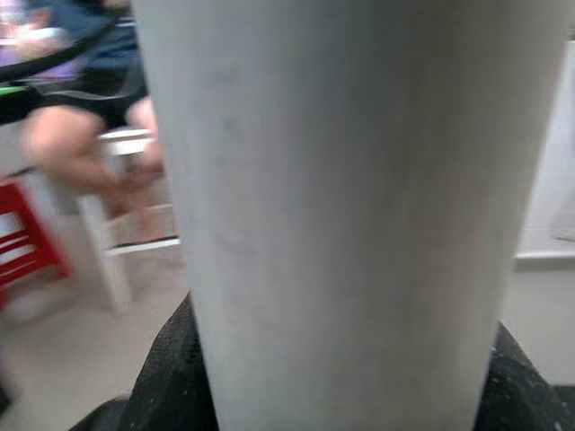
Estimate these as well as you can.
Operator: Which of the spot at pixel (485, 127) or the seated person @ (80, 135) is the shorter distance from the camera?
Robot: The spot at pixel (485, 127)
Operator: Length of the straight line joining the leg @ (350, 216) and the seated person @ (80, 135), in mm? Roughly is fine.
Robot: Around 984 millimetres
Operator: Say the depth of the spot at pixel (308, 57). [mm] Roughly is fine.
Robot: Around 41 millimetres
